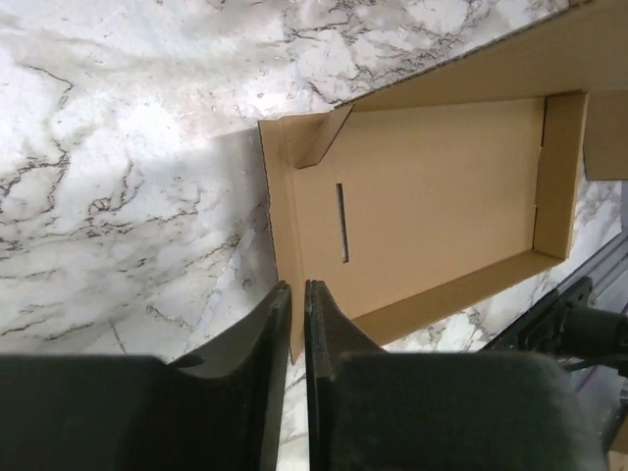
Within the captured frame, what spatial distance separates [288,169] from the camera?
0.201 meters

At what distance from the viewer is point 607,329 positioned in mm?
416

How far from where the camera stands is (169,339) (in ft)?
0.592

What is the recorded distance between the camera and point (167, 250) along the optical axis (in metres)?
0.177

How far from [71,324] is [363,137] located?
17.4 cm

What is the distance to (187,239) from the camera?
18.2cm

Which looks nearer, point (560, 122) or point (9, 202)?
point (9, 202)

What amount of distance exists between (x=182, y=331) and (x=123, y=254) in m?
0.046

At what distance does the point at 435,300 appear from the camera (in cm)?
27.3

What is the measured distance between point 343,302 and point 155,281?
11.6 centimetres

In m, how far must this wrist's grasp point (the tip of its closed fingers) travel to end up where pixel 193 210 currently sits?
0.070

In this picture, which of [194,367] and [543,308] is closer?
[194,367]

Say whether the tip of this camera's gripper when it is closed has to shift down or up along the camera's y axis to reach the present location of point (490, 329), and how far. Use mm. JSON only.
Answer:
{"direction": "down", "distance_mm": 68}

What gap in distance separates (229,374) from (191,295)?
0.130 metres

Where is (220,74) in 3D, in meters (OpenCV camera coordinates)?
(-0.047, -0.080, 0.184)

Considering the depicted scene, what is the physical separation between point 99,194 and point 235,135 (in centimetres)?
6.8

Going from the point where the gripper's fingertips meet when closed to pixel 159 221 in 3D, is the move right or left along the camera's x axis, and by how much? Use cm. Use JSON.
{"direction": "left", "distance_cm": 6.4}

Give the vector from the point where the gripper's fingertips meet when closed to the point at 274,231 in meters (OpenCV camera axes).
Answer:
(-0.014, -0.023, 0.041)

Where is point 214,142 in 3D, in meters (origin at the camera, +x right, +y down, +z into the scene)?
(-0.050, -0.047, 0.186)

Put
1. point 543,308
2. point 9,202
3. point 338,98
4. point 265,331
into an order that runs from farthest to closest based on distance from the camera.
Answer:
point 543,308, point 338,98, point 9,202, point 265,331

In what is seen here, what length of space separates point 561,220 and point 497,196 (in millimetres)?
65

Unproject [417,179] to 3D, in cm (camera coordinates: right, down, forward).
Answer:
(6.6, -4.1, 25.5)

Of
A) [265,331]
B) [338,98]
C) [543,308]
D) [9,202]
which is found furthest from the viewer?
[543,308]

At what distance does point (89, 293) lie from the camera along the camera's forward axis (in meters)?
0.158

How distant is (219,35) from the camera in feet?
0.598

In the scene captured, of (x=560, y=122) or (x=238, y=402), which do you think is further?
(x=560, y=122)

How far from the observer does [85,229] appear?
0.156 m
